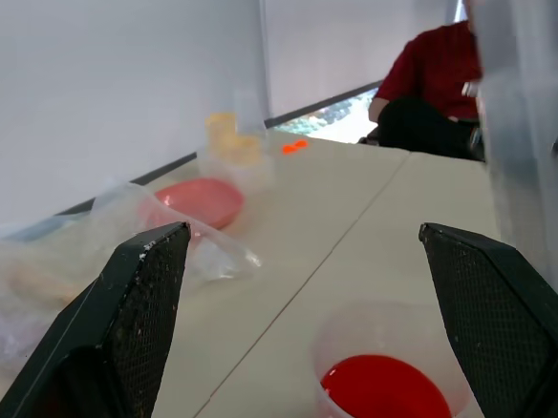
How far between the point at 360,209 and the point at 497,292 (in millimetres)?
502

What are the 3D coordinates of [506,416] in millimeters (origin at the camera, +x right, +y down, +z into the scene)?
(41, 38, 68)

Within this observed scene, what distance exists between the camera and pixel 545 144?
0.122m

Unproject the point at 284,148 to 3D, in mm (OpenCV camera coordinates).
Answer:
(11, -127, 791)

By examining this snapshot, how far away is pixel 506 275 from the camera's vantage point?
0.228ft

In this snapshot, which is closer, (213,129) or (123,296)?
(123,296)

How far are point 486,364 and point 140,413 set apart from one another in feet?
0.216

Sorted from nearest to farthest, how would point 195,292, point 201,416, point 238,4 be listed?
point 201,416 < point 195,292 < point 238,4

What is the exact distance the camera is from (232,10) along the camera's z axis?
0.876 metres

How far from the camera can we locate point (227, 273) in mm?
433

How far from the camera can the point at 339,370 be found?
0.843 ft

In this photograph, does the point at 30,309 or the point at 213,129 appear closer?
the point at 30,309

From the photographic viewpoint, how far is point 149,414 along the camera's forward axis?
72 mm

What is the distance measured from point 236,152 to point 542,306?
55.7cm

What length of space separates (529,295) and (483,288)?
1.0 centimetres

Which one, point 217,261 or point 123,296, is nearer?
point 123,296

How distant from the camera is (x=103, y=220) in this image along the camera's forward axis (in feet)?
1.549

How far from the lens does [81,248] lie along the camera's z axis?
1.424 feet

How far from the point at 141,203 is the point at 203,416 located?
0.894ft

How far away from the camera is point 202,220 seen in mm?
533

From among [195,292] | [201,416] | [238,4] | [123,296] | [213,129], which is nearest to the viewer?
[123,296]

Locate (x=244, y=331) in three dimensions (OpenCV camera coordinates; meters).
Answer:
(-0.035, 0.123, 0.377)

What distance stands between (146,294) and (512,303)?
0.215 feet
